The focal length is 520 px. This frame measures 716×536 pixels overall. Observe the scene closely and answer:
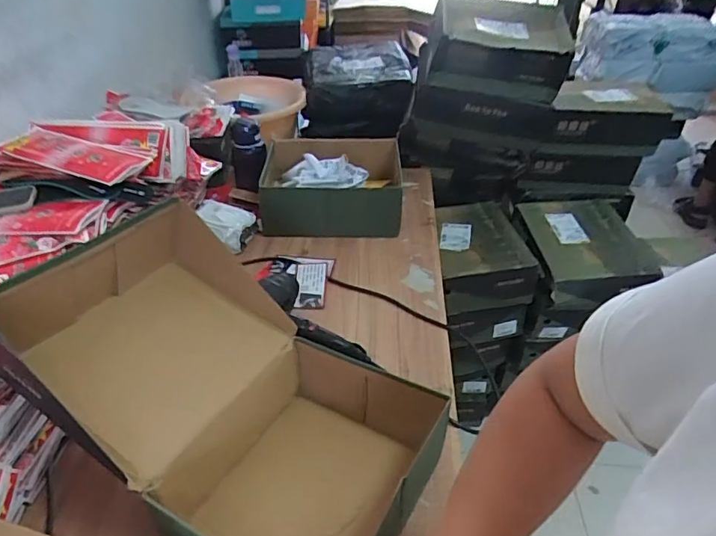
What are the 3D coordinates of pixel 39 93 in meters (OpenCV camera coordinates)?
(-0.752, -0.410, 1.183)

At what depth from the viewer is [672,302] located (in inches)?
11.80

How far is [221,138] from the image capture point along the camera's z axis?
137.0cm

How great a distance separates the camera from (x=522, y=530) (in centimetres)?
39.7

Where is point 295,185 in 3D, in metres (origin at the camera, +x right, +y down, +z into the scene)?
(-0.146, -0.187, 1.186)

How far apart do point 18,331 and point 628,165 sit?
162.4 centimetres

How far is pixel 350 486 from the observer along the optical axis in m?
0.70

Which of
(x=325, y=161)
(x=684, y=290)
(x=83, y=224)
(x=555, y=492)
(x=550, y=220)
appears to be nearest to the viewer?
(x=684, y=290)

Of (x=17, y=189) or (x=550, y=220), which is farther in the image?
(x=550, y=220)

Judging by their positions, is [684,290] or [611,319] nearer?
[684,290]

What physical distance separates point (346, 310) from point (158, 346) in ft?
1.28

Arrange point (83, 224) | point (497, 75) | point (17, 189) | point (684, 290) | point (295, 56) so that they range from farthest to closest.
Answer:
point (295, 56), point (497, 75), point (17, 189), point (83, 224), point (684, 290)

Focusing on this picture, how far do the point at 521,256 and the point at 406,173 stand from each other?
382mm

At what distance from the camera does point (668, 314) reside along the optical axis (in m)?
0.30

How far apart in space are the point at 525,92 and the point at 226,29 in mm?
1426

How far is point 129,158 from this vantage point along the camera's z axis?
38.11 inches

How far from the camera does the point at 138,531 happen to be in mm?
646

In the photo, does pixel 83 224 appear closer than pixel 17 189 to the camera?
Yes

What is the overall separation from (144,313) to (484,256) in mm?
899

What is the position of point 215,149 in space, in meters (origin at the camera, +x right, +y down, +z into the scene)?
(-0.381, -0.312, 1.370)

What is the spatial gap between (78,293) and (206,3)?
1.91m

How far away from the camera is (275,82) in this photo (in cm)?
186.1

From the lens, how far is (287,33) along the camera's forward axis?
7.553ft
